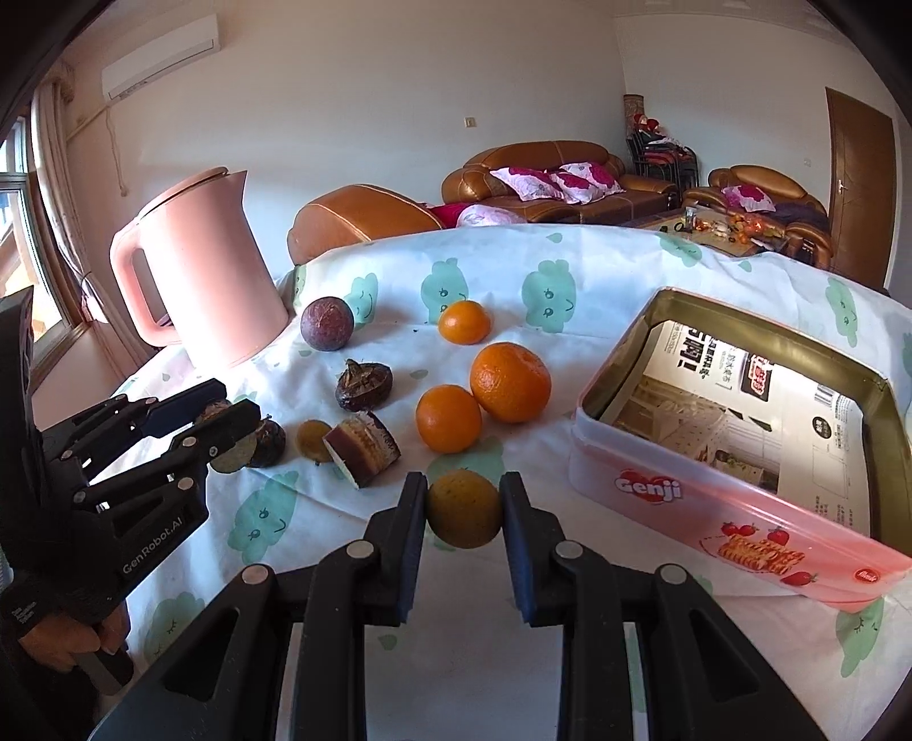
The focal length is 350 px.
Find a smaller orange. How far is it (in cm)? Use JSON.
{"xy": [463, 322], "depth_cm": 26.1}
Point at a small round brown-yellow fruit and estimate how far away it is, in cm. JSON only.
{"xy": [463, 503], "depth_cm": 10.2}
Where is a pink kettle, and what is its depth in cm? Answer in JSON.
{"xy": [194, 235], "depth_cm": 24.7}
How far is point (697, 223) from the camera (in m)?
1.42
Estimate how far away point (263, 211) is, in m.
1.74
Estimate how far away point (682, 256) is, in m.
0.22
